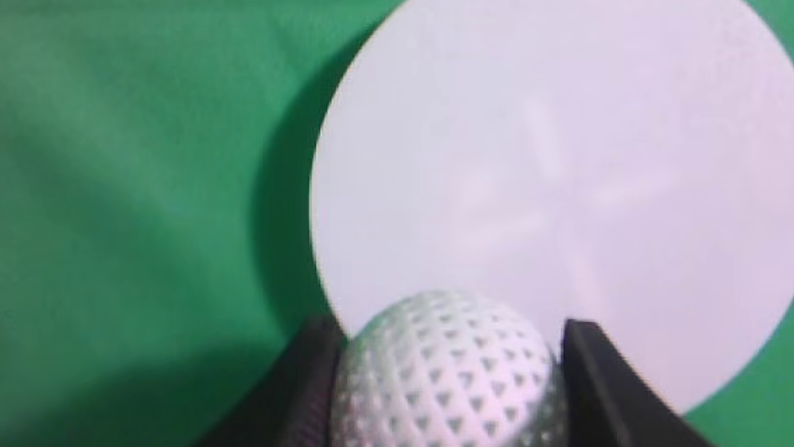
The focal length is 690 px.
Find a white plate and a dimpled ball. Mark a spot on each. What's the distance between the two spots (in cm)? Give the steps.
White plate: pixel (572, 132), depth ~ 15.9 cm
Dimpled ball: pixel (450, 408), depth ~ 9.6 cm
Offset in the image plane ~ 5.2 cm
Depth offset = 15.9 - 9.6 = 6.3 cm
Distance = sqrt(offset in the image plane**2 + depth offset**2) = sqrt(5.2**2 + 6.3**2) = 8.2 cm
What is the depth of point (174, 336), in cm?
19.1
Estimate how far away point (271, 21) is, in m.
0.173
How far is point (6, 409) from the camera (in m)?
0.202
